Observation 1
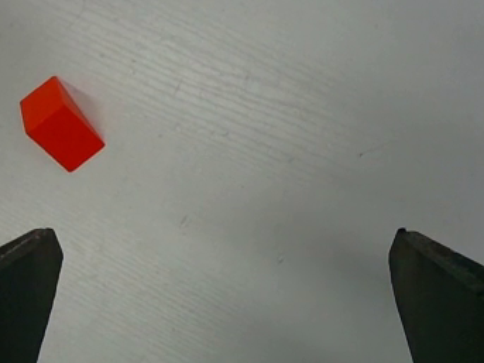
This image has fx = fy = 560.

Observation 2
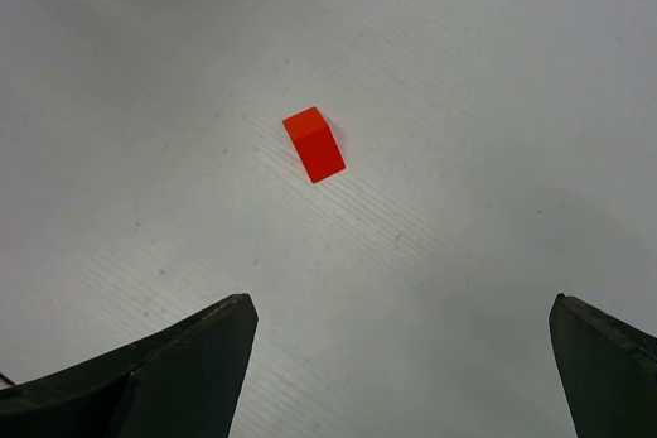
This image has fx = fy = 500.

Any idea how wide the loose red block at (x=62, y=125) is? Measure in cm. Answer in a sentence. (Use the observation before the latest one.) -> I'd say 2.7 centimeters.
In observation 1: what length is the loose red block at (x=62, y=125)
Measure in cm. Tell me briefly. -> 4.7 centimeters or so.
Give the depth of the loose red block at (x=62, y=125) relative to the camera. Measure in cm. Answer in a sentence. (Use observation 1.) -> The camera is 28.2 centimeters from the loose red block at (x=62, y=125).
